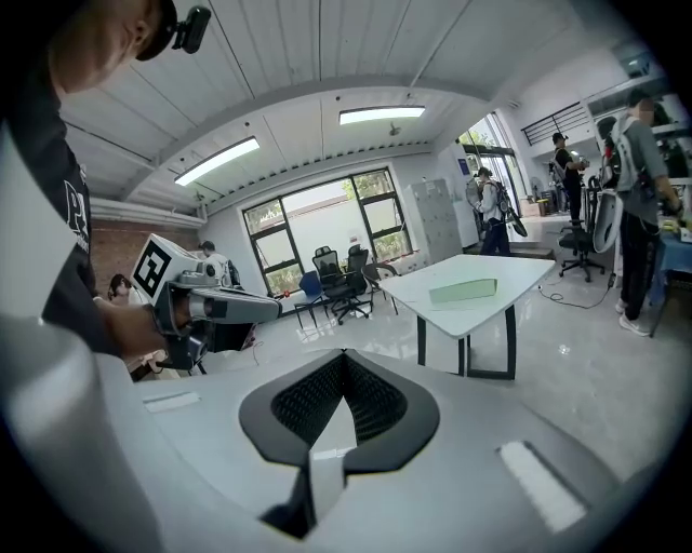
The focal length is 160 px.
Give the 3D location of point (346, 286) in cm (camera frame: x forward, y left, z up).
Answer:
(248.7, -1.1, -24.8)

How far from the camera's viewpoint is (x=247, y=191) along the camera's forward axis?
9.675 ft

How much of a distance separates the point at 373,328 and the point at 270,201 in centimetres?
336.9

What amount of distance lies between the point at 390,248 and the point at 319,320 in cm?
232.0

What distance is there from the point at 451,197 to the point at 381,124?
242.5 cm

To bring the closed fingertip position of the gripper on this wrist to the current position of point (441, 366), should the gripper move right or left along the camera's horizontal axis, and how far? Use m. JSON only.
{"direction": "right", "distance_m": 0.751}

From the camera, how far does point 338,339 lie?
195.4cm

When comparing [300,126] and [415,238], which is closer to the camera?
[300,126]

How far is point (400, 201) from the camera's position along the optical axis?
3554mm

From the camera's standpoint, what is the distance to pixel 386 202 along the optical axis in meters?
3.64

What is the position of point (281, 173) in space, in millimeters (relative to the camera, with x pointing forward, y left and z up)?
(2963, 1316, 1998)

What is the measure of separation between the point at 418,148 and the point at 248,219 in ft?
14.16

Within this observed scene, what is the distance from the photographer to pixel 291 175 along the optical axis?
2.99m

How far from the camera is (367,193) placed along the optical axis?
3564 mm

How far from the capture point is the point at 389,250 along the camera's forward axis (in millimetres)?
3802

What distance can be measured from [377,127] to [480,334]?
10.935 feet

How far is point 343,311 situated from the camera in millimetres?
2504

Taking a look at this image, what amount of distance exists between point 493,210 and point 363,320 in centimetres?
269.5

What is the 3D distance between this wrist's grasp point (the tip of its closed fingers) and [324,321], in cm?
260.0

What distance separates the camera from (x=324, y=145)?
249.5 cm

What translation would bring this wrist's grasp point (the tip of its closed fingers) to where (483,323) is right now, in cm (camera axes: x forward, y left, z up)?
(27.7, -40.9, -10.2)

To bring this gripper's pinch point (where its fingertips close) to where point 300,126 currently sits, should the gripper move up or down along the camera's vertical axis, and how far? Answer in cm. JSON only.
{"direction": "up", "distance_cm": 207.7}

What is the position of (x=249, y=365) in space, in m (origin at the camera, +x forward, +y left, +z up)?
(1.783, 1.256, -1.241)

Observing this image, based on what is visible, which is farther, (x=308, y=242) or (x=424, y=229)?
(x=308, y=242)

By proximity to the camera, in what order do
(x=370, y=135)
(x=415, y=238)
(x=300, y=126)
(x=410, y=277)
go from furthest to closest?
(x=415, y=238), (x=370, y=135), (x=300, y=126), (x=410, y=277)

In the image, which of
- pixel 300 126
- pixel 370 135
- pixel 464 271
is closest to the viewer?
pixel 464 271

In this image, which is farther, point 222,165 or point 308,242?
point 308,242
